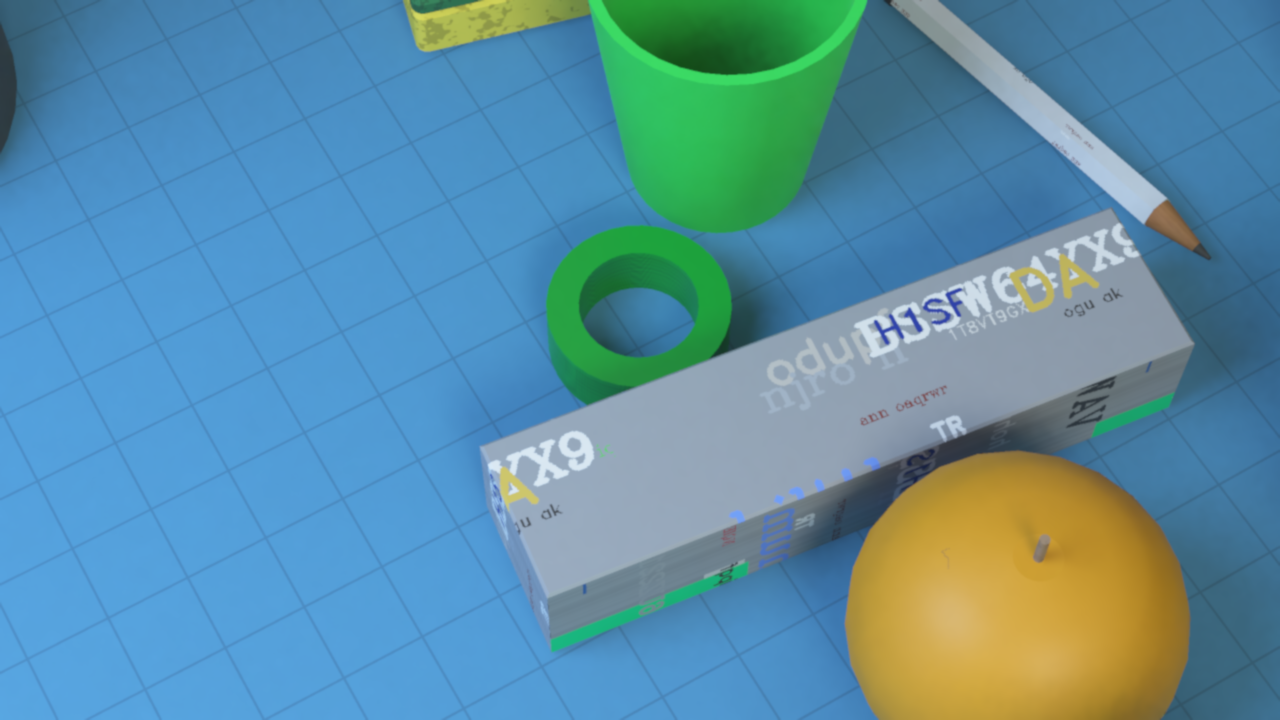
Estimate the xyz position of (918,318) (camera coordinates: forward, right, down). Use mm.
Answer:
(642, 72, -11)

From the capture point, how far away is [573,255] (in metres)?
0.672

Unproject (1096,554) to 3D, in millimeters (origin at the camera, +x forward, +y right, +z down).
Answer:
(571, 104, 44)

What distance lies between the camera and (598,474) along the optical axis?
0.621 meters

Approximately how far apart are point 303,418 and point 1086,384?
0.207m

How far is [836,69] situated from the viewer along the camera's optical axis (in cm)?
63.8

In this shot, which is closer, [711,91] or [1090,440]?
[711,91]

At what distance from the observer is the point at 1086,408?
0.647 metres

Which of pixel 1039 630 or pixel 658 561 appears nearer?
pixel 1039 630

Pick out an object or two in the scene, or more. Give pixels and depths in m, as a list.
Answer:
- box (828, 425): 0.628 m

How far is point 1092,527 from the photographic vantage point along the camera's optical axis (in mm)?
575

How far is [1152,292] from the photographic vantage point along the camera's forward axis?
64.6 centimetres

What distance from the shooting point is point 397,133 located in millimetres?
713

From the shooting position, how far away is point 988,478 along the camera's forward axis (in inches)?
23.05

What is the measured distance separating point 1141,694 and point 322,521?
8.56 inches

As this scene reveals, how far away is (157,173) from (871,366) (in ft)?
0.704

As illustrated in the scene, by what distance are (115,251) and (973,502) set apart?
0.848ft

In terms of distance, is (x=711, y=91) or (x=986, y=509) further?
(x=711, y=91)
